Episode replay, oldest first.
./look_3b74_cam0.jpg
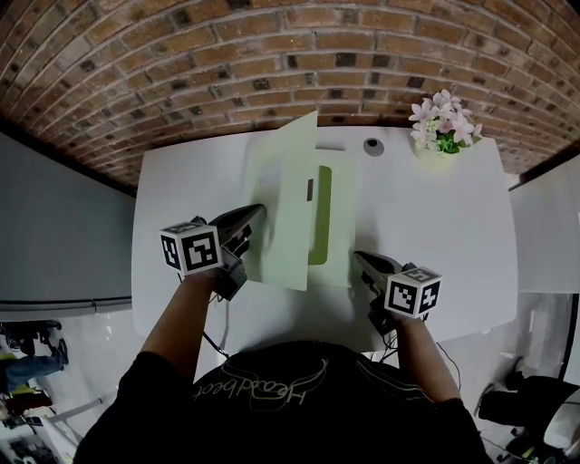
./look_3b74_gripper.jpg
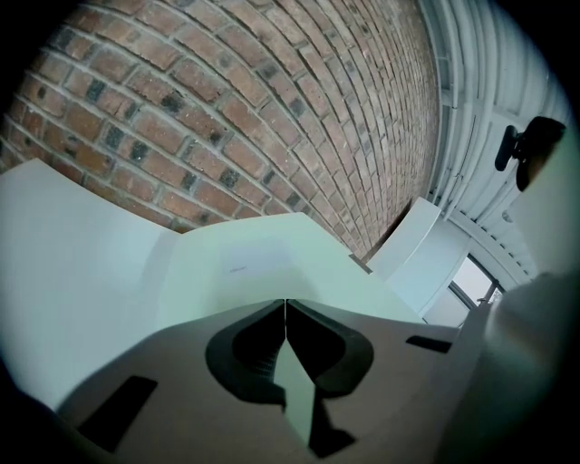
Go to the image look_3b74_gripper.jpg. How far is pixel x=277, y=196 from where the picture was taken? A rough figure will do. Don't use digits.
Thirty-eight centimetres.
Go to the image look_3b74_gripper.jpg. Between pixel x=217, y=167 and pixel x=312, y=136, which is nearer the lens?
Pixel x=217, y=167.
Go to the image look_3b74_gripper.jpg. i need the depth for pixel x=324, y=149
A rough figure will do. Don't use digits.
Thirty-six centimetres.
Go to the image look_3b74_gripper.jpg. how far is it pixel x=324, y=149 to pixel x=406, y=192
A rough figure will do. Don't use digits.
One hundred nine centimetres.
